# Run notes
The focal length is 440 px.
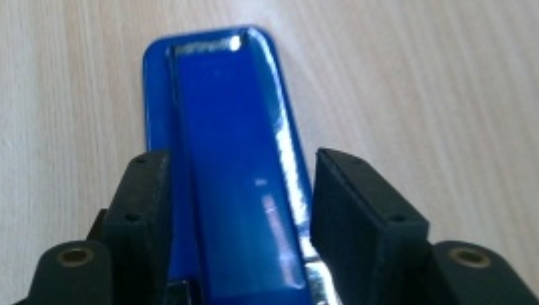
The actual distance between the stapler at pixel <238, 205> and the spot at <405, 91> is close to 7.9cm.
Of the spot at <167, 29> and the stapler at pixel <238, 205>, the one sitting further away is the spot at <167, 29>.
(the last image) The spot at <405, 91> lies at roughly 17.1cm from the camera.
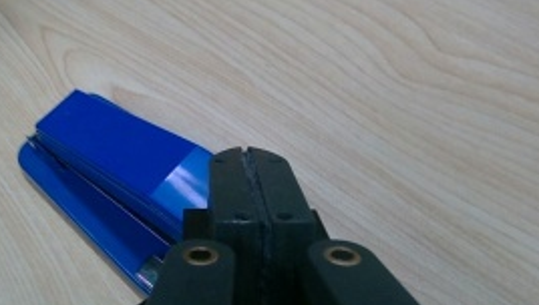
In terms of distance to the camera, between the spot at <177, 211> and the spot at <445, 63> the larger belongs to the spot at <445, 63>.
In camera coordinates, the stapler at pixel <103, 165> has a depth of 15.1cm.
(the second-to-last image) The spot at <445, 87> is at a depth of 17.3cm.
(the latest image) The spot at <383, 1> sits 24.0cm from the camera.
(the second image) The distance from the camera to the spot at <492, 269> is 16.2cm.
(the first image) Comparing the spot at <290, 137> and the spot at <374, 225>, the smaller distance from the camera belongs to the spot at <374, 225>.
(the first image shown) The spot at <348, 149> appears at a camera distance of 16.3cm.
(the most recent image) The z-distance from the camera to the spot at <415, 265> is 16.2cm.
